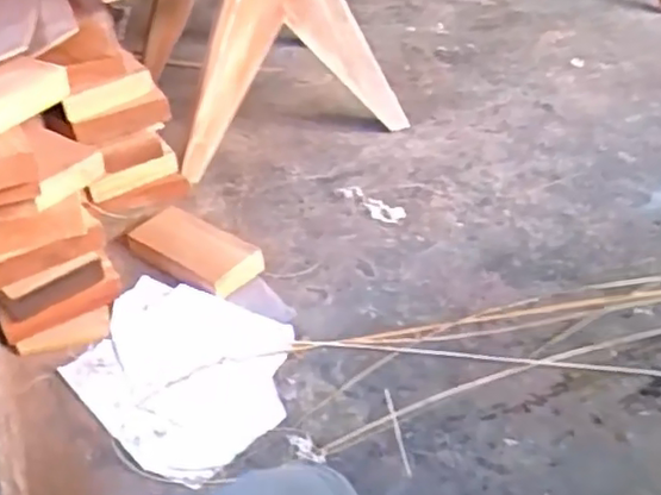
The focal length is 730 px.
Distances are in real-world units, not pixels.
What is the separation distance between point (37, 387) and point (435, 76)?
1.105 meters

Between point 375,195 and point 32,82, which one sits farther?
point 375,195

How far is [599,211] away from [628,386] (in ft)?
1.266

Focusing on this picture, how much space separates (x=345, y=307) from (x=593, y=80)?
0.920 m

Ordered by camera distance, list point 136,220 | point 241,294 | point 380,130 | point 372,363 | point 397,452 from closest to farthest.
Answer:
point 397,452, point 372,363, point 241,294, point 136,220, point 380,130

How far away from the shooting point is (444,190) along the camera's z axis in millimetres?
1319

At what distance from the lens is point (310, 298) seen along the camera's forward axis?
1.119 metres

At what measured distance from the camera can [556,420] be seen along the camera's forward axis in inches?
36.12

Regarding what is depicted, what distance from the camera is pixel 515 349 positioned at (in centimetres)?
100.5

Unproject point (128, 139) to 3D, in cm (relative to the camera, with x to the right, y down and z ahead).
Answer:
(-34.6, -18.4, 123.6)

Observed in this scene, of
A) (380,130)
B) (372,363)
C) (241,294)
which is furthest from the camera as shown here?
(380,130)

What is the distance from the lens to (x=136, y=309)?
1.099m

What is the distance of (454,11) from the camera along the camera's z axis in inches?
80.64

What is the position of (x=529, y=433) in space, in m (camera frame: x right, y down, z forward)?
(0.241, 0.226, 0.903)

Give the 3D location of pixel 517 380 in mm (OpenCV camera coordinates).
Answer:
(241, 171, 959)

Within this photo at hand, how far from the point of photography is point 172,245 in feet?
3.902

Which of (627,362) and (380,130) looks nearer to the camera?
(627,362)

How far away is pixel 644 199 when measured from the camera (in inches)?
49.48

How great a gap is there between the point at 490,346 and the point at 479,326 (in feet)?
0.126

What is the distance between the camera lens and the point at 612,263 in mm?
1144

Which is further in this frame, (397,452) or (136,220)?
(136,220)

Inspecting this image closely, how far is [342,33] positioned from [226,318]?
22.06 inches

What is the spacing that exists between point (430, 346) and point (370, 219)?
1.029 feet
